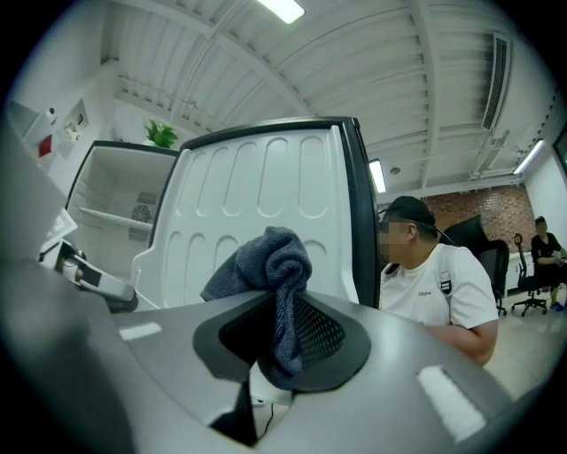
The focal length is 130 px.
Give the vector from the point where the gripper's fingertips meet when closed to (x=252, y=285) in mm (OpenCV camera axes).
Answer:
(-21, 0, 0)

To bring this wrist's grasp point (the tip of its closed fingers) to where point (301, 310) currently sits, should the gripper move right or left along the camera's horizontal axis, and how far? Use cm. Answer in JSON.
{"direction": "right", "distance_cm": 1.9}

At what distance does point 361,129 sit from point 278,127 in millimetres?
2359

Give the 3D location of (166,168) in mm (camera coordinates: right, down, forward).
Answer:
(-378, -180, 327)

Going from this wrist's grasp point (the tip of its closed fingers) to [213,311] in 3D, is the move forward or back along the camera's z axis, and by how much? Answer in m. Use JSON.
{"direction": "back", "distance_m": 0.045}

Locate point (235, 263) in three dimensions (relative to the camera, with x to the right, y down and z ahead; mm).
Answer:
(-44, 35, 113)

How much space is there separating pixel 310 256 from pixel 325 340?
0.106m

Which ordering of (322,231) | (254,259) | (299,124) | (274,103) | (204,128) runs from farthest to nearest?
(204,128)
(274,103)
(299,124)
(322,231)
(254,259)

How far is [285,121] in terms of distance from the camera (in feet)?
0.707

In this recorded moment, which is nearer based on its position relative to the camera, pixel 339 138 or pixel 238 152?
pixel 339 138

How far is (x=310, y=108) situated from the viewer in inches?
60.27

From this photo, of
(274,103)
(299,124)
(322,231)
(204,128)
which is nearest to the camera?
(322,231)

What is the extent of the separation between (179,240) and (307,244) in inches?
8.91

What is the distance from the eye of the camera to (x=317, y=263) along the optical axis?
16.1 cm

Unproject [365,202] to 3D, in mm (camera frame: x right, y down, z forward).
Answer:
(103, -28, 156)

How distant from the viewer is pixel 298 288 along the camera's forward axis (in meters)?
0.101

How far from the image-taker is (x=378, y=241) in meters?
0.147

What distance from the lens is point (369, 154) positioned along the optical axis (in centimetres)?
218.1

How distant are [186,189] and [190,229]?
0.303ft

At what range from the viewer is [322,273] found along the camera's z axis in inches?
6.17

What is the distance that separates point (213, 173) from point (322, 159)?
0.650 feet

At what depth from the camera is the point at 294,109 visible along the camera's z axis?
157.3 cm

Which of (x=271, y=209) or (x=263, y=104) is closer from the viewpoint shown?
(x=271, y=209)

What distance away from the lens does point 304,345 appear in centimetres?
8.2

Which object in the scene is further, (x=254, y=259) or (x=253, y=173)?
(x=253, y=173)

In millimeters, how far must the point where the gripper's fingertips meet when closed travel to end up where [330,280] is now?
79

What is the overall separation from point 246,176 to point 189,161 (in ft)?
0.567
